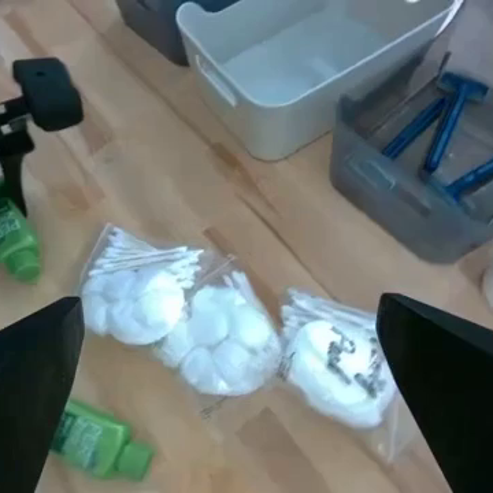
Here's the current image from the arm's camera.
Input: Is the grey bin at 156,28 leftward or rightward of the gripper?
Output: Left.
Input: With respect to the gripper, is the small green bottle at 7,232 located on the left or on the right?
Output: Left.
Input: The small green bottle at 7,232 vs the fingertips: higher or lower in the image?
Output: Higher.
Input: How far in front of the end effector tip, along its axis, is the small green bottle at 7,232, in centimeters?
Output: 23.3 cm.
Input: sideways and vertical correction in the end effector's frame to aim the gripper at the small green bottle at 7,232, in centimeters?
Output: 16.0 cm to the left, 5.7 cm down.
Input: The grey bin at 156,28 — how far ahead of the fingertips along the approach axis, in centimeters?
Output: 37.5 cm.
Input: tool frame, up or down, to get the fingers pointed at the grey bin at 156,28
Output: Up.
